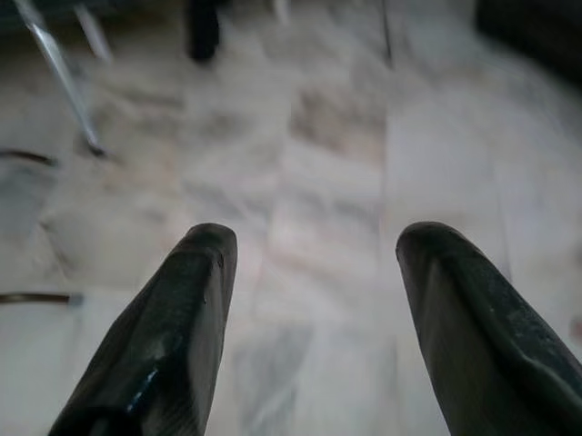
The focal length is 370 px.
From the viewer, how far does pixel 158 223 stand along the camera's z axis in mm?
915

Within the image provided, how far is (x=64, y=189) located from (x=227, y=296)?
106.7cm

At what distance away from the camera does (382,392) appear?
747mm

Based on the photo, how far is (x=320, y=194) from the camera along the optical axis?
0.99 m

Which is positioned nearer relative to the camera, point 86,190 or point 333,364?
point 333,364

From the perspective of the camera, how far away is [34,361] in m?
0.77

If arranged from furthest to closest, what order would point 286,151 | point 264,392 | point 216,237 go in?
point 286,151
point 264,392
point 216,237

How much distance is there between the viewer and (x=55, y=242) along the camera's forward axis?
88.5 cm

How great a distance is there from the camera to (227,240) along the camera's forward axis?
94 millimetres

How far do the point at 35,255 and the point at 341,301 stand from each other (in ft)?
2.41

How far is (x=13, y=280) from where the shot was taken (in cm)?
83.7

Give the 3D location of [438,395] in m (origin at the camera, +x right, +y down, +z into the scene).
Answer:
(0.030, 0.038, 0.077)

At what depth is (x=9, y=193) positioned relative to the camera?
3.158 ft

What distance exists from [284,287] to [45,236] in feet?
1.97

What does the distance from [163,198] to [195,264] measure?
95.1 centimetres

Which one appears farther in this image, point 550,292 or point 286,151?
point 286,151

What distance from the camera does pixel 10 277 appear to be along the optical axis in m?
0.84

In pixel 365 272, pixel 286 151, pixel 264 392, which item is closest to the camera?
pixel 264 392

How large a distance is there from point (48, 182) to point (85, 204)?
0.483ft

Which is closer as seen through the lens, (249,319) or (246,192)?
(249,319)

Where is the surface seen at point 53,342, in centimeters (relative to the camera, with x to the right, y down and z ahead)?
(-52.3, 27.4, 78.2)

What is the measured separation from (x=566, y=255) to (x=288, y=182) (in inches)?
28.72

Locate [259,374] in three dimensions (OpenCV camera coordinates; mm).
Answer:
(-74, 325, 747)
